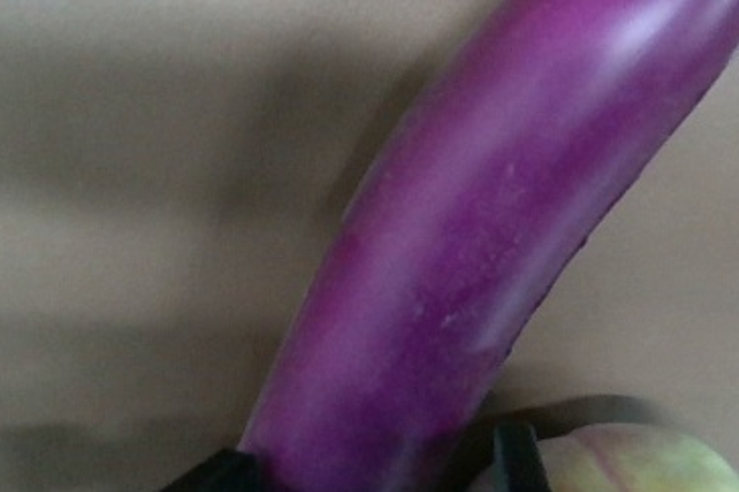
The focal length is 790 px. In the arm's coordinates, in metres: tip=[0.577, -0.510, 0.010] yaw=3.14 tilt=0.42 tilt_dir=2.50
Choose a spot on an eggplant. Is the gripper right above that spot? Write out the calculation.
Eggplant: pixel (547, 114)
Going straight down, the gripper lands at: (372, 465)
Error right in the picture ≈ 0.023 m
Error up in the picture ≈ 0.080 m
Picture right, in the arm's axes = (cos(yaw), sin(yaw)) = (cos(3.14), sin(3.14)) = (-1.000, 0.002)
Picture up, in the arm's axes = (-sin(yaw), cos(yaw)) = (-0.002, -1.000)
Move = error right × picture right + error up × picture up = 0.023 × (-1.000, 0.002) + 0.080 × (-0.002, -1.000) = (-0.023, -0.080) m
New position = tip + move = (0.577, -0.510) + (-0.023, -0.080) = (0.554, -0.590) m
Length of the move = √((-0.023)² + (-0.080)²) = 0.083 m
Lined up (within 0.02 m)? 0.083 ≥ 0.02, so no
